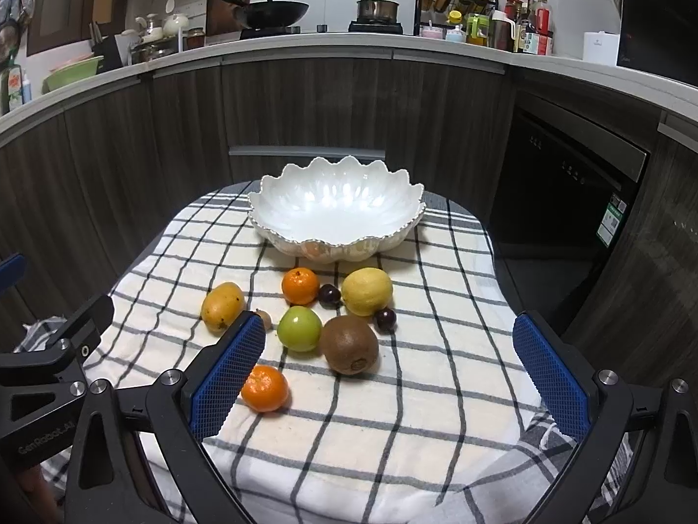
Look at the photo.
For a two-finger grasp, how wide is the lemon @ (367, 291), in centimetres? 6 centimetres
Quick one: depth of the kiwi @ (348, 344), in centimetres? 26 centimetres
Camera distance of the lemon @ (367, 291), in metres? 0.33 metres
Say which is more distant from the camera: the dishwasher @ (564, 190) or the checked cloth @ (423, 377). The dishwasher
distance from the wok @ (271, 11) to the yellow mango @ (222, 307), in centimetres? 111 centimetres
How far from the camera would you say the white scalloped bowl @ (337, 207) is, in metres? 0.55 metres
